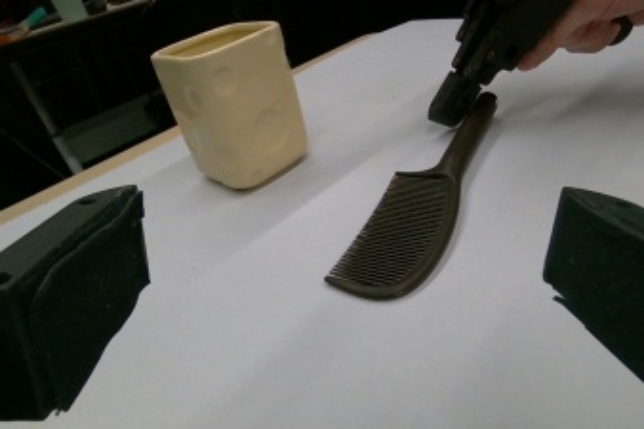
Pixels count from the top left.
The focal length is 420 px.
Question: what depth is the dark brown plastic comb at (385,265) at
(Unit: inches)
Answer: That's 9 inches.

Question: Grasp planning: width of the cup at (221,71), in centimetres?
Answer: Best guess: 9 centimetres.

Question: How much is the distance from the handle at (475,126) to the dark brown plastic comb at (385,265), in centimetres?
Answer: Around 15 centimetres.

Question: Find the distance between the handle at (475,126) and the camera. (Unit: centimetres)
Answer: That's 32 centimetres.

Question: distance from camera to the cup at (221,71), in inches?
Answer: Maybe 11 inches.

